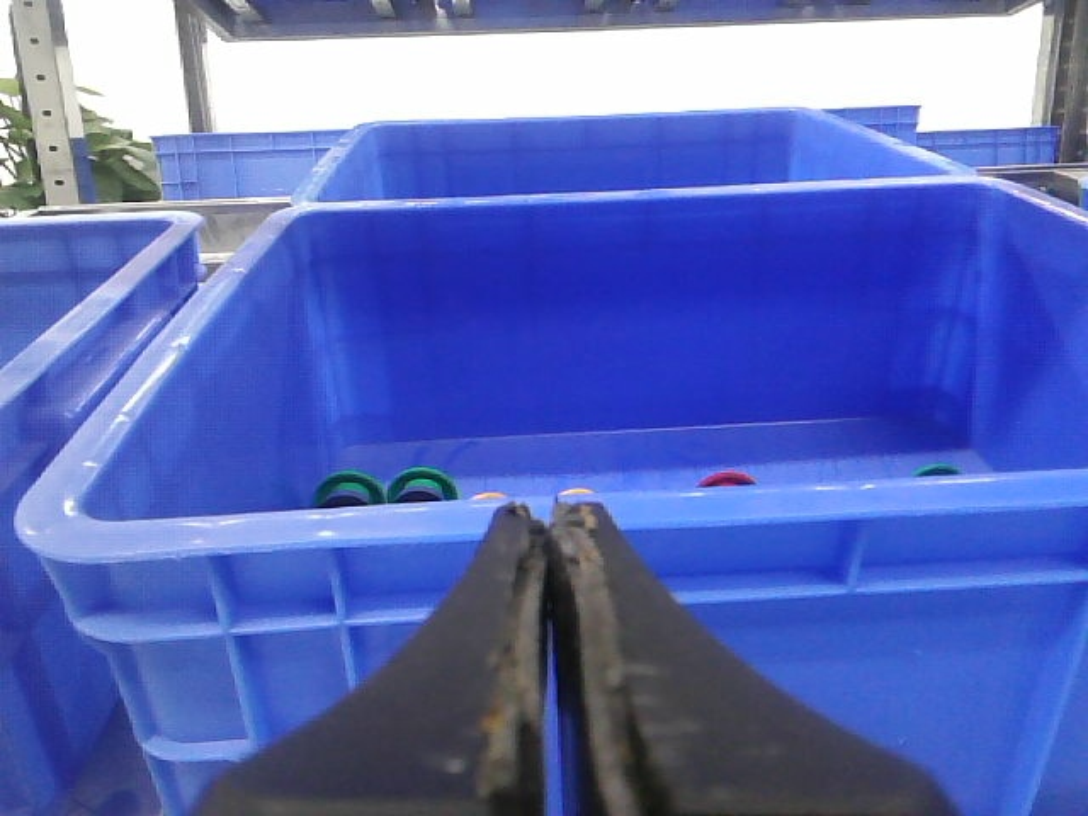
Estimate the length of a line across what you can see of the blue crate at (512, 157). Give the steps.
Real size ~ 42.7 cm
Opposite edges: (319, 163), (901, 142)
Size in pixels = sqrt((901 - 319)**2 + (163 - 142)**2) = 582 px
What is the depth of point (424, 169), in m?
0.77
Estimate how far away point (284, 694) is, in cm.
23.0
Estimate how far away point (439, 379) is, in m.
0.52
